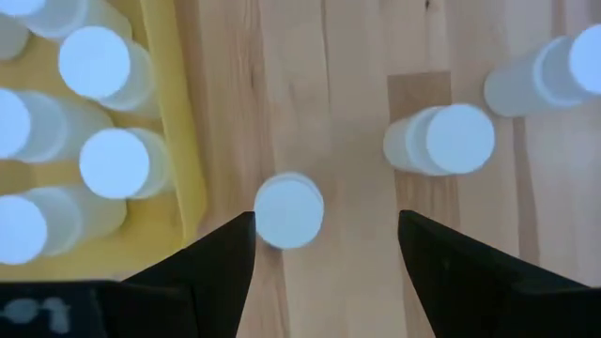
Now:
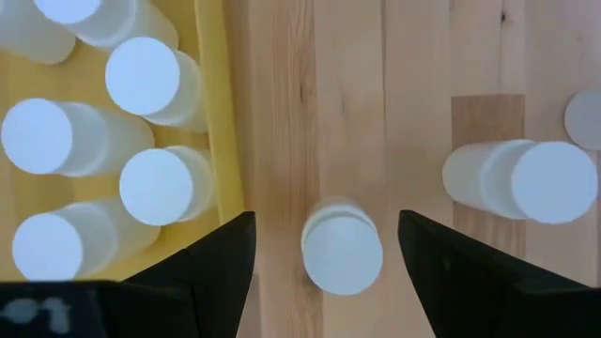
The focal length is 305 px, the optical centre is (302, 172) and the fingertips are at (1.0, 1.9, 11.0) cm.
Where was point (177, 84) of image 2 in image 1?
[129, 68]
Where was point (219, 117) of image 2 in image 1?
[172, 101]
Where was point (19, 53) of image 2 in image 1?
out of view
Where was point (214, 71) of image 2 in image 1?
[166, 59]
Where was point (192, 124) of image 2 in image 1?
[147, 109]
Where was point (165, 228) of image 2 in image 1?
[130, 212]
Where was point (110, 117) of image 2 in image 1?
[66, 105]
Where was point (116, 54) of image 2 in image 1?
[67, 43]
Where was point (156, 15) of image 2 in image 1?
[108, 9]
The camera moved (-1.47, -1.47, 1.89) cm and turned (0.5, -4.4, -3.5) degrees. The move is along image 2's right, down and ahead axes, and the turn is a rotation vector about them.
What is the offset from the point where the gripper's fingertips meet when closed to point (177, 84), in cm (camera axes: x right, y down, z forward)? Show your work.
Match in image 1: (129, 68)
Lens distortion: small, but the parallax is too slight for a reliable depth
Depth by eye ≈ 13.5 cm
Right of the camera = (x − centre x) × depth ÷ focal length = (177 − 302) × 13.5 ÷ 305 = -5.5 cm
Down from the camera = (y − centre y) × depth ÷ focal length = (84 − 172) × 13.5 ÷ 305 = -3.9 cm
Offset = (right, down, depth) − fingertips = (-5.5, -3.9, 13.5) − (1.0, 1.9, 11.0) = (-6.5, -5.8, 2.5) cm
Between the fingers? no
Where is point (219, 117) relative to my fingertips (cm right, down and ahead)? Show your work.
Match in image 1: (172, 101)
Lens distortion: small
With the camera's turn undone = (172, 101) rotated by (-0.5, 4.4, 3.5) degrees = (203, 99)
Parallax in y = 99 − 117 = -18 px
Pixels from centre = 99 − 172 = -73 px
Depth = (focal length × move down − pixels from centre × move ahead) ÷ parallax = (305 × (-1.47) − (-73) × 1.89) ÷ (-18) = (-448.35 − (-137.97)) ÷ (-18) = -310.38 ÷ (-18) = 17.2 cm
Right of the camera = (x − centre x) × depth ÷ focal length = (219 − 302) × 17.2 ÷ 305 = -4.7 cm
Down from the camera = (y − centre y) × depth ÷ focal length = (117 − 172) × 17.2 ÷ 305 = -3.1 cm
Offset = (right, down, depth) − fingertips = (-4.7, -3.1, 17.2) − (1.0, 1.9, 11.0) = (-5.7, -5.0, 6.2) cm
Between the fingers? no
